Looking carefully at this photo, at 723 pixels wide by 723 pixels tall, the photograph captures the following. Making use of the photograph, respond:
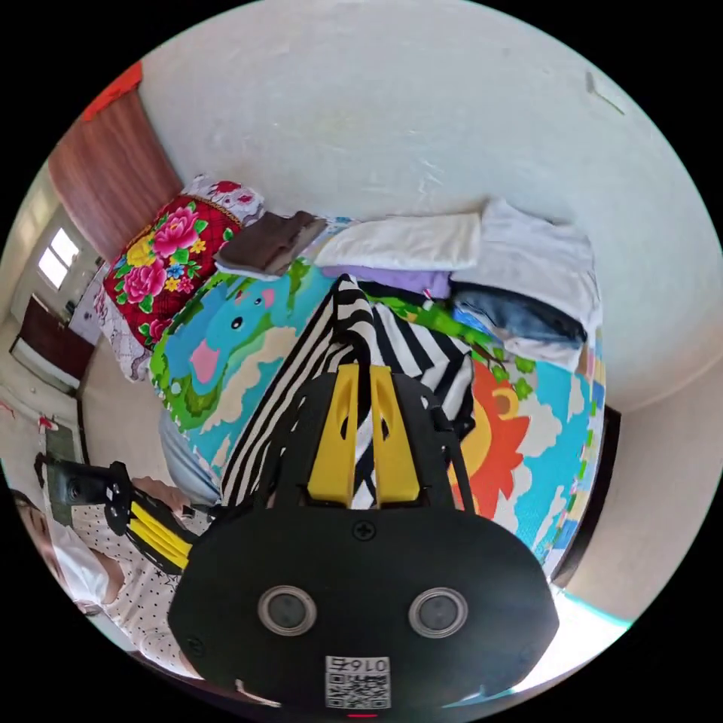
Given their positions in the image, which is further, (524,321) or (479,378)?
(479,378)

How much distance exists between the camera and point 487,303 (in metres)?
0.38

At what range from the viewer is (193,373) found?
55.2 cm

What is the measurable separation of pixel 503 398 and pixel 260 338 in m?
0.64

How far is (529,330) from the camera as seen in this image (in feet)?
1.12

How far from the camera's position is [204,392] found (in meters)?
0.52

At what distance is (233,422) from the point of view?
465 mm

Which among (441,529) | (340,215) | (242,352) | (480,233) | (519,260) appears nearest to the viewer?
(441,529)

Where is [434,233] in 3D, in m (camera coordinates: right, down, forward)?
(0.186, -0.354, 0.480)

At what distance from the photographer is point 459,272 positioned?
412 mm

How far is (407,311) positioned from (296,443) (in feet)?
1.66

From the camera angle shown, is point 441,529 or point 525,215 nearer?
point 441,529

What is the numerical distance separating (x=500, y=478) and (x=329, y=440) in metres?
0.42

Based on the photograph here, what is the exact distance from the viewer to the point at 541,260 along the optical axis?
32.4cm

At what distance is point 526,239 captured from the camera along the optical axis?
0.35 metres

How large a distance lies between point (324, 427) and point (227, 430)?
0.52 meters

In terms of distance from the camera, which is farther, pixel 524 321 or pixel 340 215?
pixel 340 215

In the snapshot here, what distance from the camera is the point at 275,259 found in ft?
2.03

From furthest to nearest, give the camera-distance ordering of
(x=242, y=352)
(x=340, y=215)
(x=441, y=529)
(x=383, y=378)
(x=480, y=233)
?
(x=340, y=215) > (x=242, y=352) > (x=480, y=233) > (x=383, y=378) > (x=441, y=529)

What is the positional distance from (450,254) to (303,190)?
0.72m

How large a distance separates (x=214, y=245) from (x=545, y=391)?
124.8cm

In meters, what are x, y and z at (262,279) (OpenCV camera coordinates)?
(-0.360, -0.308, 0.664)

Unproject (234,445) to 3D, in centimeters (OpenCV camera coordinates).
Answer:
(-31.4, 18.9, 43.7)
